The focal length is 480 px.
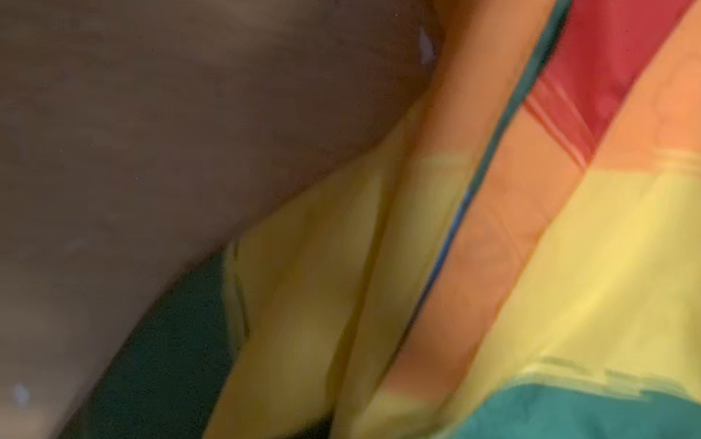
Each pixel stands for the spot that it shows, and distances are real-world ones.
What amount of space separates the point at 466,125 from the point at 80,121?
0.261 ft

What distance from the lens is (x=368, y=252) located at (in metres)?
0.10

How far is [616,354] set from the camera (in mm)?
106

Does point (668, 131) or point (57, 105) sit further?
point (57, 105)

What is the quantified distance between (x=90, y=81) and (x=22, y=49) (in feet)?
0.04

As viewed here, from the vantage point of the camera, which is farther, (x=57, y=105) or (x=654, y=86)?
(x=57, y=105)

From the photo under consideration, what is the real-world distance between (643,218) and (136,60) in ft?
0.36

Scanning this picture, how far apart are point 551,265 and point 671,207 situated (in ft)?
0.10

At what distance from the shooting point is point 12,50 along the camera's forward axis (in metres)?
0.12

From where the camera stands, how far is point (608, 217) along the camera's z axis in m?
0.09

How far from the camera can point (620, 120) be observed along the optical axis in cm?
8.7

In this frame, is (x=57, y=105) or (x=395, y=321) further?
(x=57, y=105)

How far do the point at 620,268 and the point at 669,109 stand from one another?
0.03 m

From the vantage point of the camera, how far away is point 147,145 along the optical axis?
11.9 centimetres

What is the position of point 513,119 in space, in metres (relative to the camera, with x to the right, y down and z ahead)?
(0.030, -0.016, 0.086)

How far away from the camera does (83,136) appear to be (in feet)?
0.39

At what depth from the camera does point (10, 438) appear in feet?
0.40

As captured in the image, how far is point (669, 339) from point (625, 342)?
0.035 feet

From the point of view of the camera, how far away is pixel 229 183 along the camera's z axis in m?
0.12

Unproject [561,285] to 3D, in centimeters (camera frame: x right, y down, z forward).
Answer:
(4.6, 1.3, 9.7)

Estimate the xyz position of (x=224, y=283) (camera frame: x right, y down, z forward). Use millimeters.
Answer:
(-28, 15, 120)
